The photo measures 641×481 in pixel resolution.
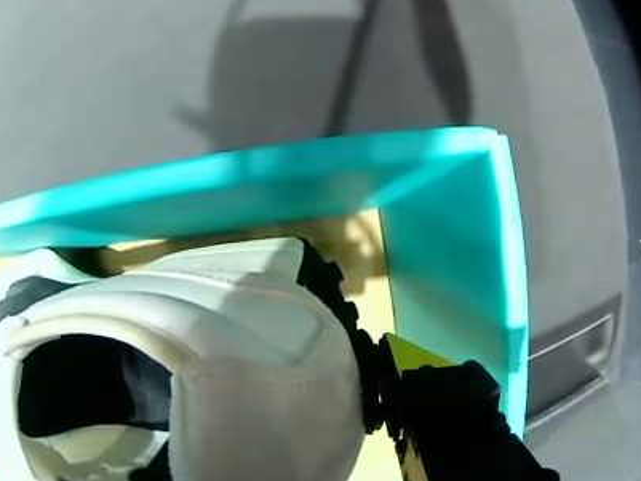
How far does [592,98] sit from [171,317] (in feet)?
1.28

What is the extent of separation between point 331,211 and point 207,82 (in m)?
0.13

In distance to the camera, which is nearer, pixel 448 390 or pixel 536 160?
pixel 448 390

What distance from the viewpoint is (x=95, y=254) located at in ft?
0.67

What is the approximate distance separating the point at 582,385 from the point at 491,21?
389 millimetres

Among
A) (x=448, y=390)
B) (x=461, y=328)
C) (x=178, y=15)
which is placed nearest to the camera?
(x=448, y=390)

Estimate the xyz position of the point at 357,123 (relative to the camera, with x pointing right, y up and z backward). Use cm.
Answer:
(2.4, 8.0, -22.2)

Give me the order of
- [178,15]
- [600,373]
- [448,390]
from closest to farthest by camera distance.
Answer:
[448,390] < [178,15] < [600,373]

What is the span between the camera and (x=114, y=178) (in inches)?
3.08

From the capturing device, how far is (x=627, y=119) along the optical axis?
9.78 inches

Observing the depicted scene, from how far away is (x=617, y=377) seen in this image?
10.76 inches

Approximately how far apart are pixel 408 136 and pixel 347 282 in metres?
0.15

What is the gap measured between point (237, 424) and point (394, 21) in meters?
0.27

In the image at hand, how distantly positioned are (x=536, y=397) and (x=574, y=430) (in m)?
0.09

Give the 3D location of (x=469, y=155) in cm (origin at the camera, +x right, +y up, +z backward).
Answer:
(4.3, 2.5, -9.1)

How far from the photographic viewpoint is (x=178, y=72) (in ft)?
0.68

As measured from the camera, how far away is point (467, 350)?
0.402ft

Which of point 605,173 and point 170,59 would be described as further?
point 605,173

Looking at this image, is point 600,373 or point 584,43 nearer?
point 584,43

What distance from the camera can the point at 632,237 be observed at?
0.26 meters

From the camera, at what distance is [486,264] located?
0.10m

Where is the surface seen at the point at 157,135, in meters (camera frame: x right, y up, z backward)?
(-0.116, 0.071, -0.211)

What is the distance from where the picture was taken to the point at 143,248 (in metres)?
0.21
